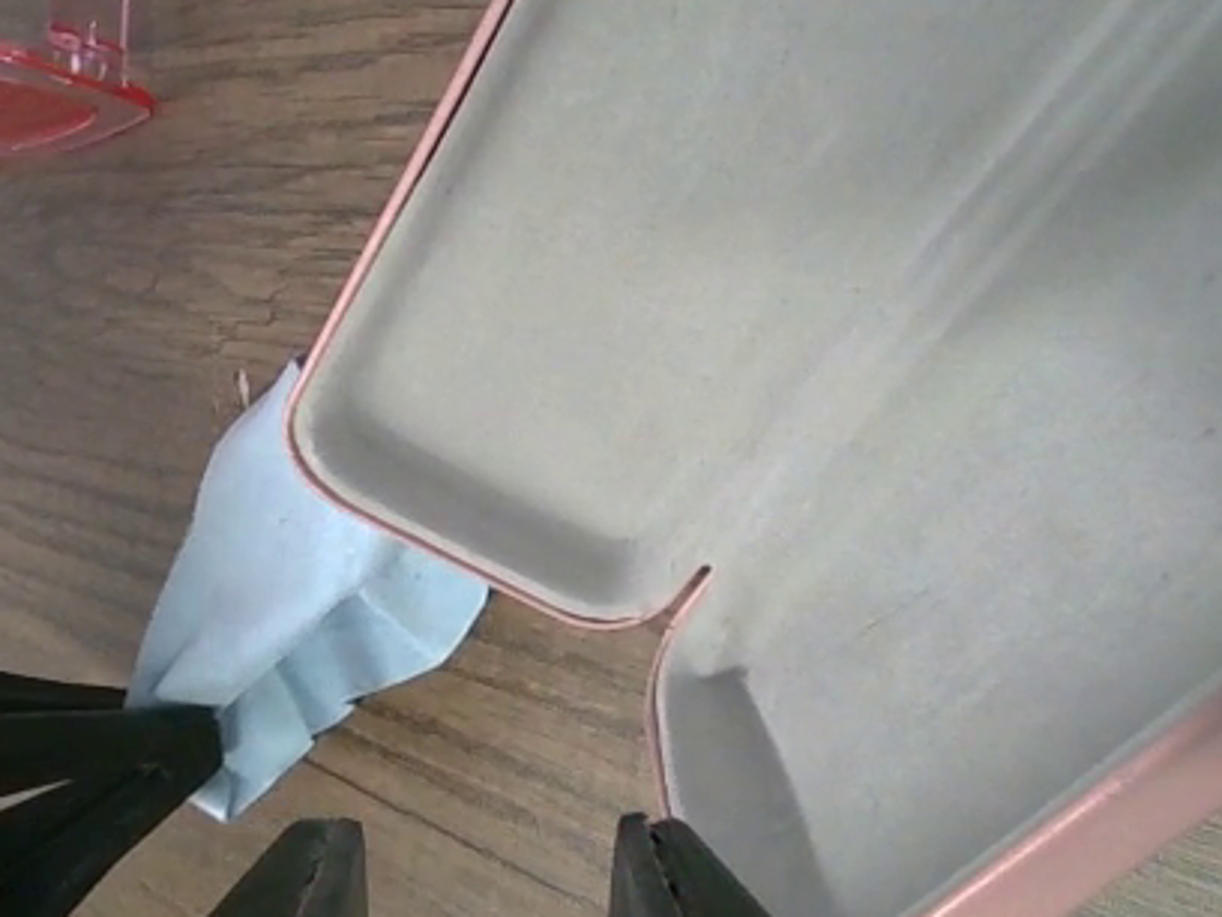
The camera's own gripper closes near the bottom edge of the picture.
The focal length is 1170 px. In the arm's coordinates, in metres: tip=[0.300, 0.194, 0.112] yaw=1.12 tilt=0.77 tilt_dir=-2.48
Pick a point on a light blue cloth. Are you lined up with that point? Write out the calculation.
Light blue cloth: pixel (298, 606)
Going straight down, the gripper lands at: (879, 669)
Gap right in the picture ≈ -0.121 m
Gap up in the picture ≈ -0.012 m (measured parallel to the ground, though from here the point appears above the landing spot)
Picture right, in the arm's axes = (cos(yaw), sin(yaw)) = (cos(1.12), sin(1.12)) = (0.436, 0.900)
Picture up, in the arm's axes = (-sin(yaw), cos(yaw)) = (-0.900, 0.436)
Move = gap right × picture right + gap up × picture up = -0.121 × (0.436, 0.900) + (-0.012) × (-0.900, 0.436) = (-0.042, -0.114) m
Target = tip + move = (0.300, 0.194) + (-0.042, -0.114) = (0.258, 0.080) m
Length of the move = √((-0.042)² + (-0.114)²) = 0.121 m
Lined up (within 0.02 m)? 0.121 ≥ 0.02, so no
